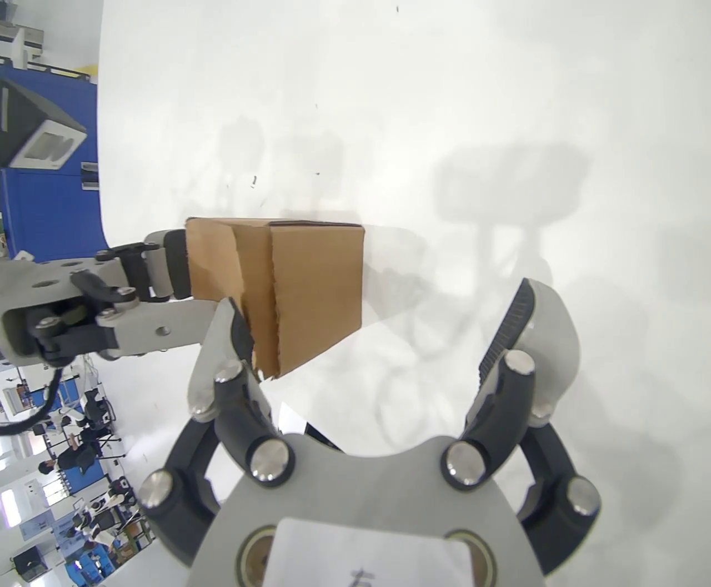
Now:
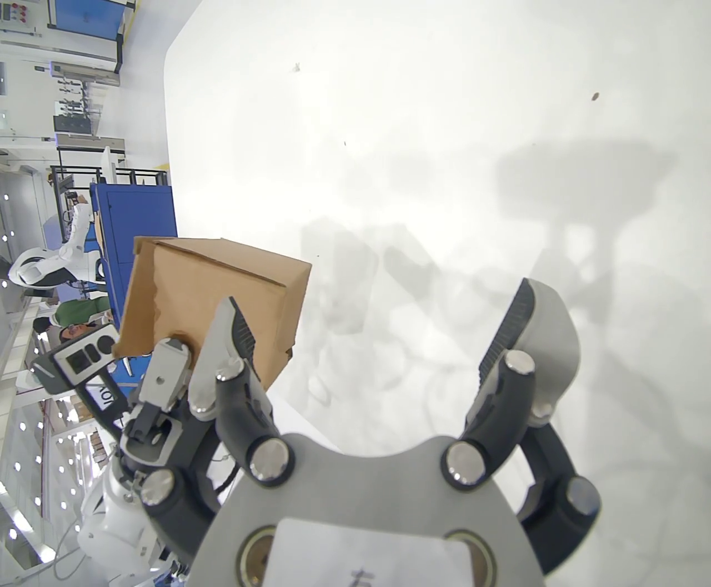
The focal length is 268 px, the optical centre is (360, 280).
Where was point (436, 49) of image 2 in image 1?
out of view
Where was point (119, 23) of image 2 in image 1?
out of view
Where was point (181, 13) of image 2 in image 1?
out of view
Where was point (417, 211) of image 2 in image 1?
[502, 119]
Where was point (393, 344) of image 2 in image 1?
[417, 301]
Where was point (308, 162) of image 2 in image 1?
[327, 33]
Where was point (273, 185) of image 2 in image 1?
[260, 66]
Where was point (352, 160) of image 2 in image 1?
[406, 34]
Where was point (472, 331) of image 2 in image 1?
hidden
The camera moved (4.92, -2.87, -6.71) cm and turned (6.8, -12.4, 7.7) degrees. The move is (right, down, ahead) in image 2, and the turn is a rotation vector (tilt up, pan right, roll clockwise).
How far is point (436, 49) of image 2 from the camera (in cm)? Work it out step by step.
Same point in image 1: out of view, so can't triangulate
Depth by eye ≈ 16.6 cm
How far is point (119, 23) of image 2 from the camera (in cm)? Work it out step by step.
Same point in image 1: out of view, so can't triangulate
Depth by eye ≈ 341.8 cm
